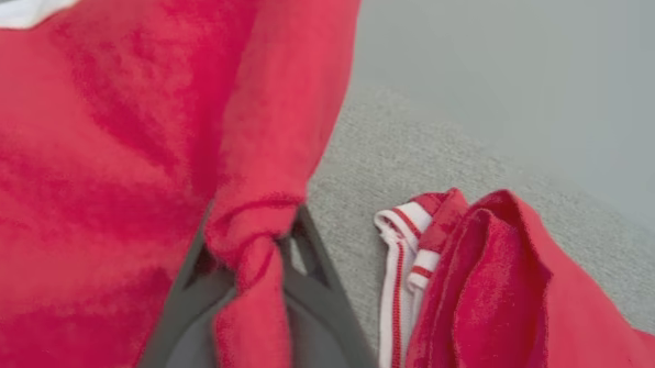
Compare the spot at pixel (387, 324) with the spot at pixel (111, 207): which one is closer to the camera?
The spot at pixel (111, 207)
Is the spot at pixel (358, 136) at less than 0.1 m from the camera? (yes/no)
No
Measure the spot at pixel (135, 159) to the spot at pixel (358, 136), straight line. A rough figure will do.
0.13 m
